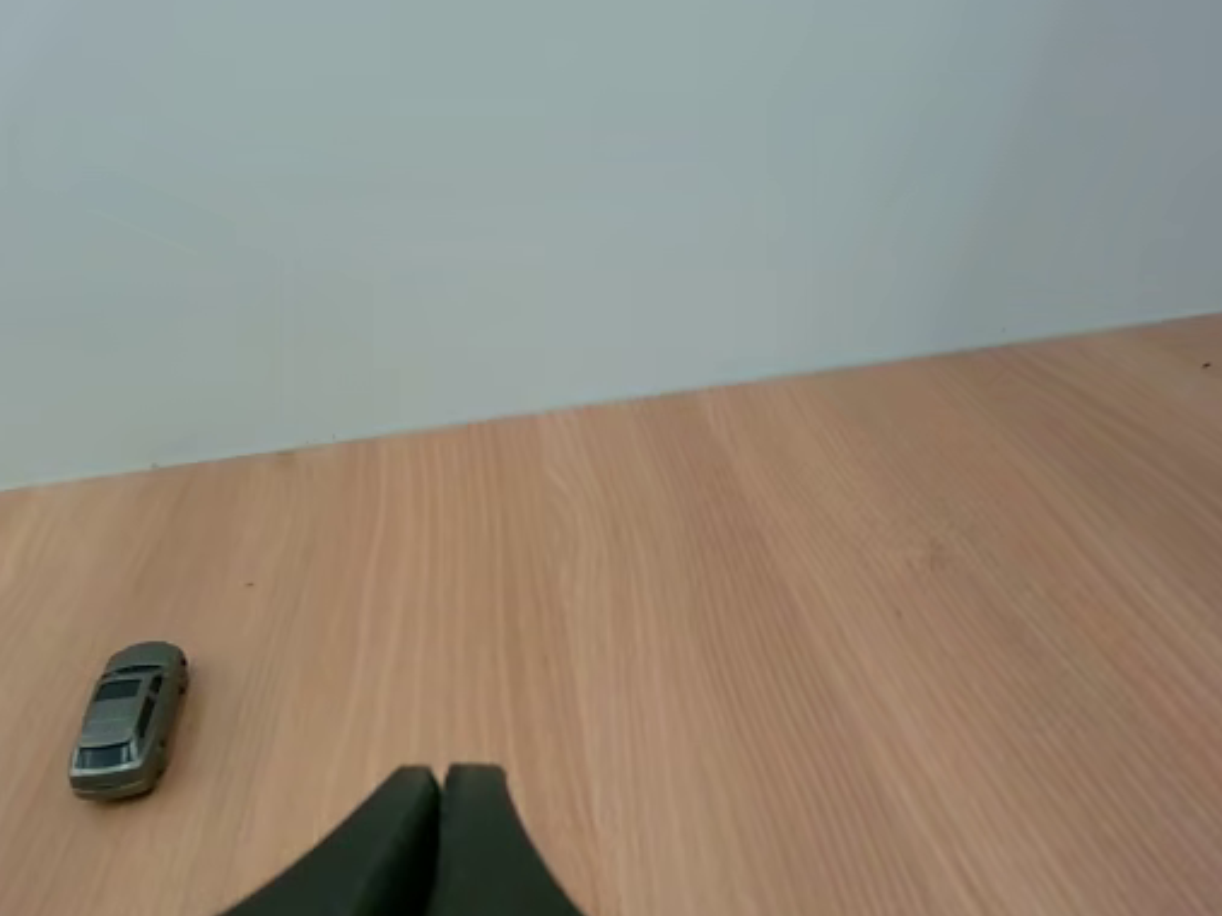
I'm wondering whether the small grey car @ 119,758 is less wide than 4.1cm.
A: Yes
B: No
A: Yes
